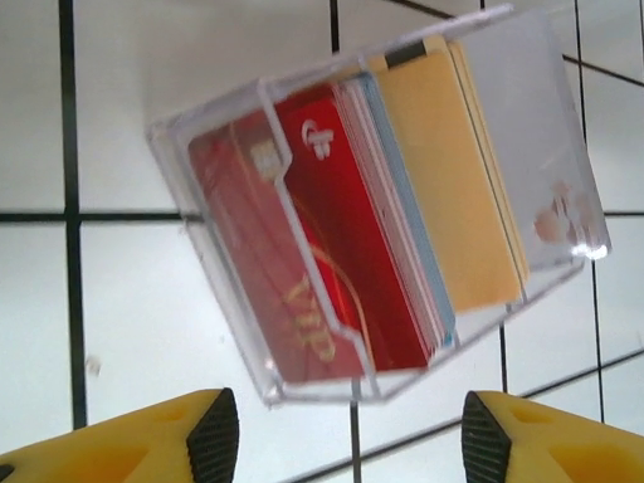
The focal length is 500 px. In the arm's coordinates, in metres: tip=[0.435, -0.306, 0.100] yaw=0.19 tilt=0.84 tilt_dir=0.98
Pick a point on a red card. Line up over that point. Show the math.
Red card: pixel (323, 177)
Spot straight below the gripper: (182, 356)
Gap right in the image ≈ 0.022 m
Gap up in the image ≈ 0.055 m
Image right, in the arm's axes = (cos(yaw), sin(yaw)) = (cos(0.19), sin(0.19)) = (0.982, 0.189)
Image up, in the arm's axes = (-sin(yaw), cos(yaw)) = (-0.189, 0.982)
Move = gap right × image right + gap up × image up = 0.022 × (0.982, 0.189) + 0.055 × (-0.189, 0.982) = (0.011, 0.058) m
Target = tip + move = (0.435, -0.306) + (0.011, 0.058) = (0.446, -0.248) m
Length of the move = √(0.011² + 0.058²) = 0.059 m
Lined up before moving (within 0.02 m)? 0.059 ≥ 0.02, so no
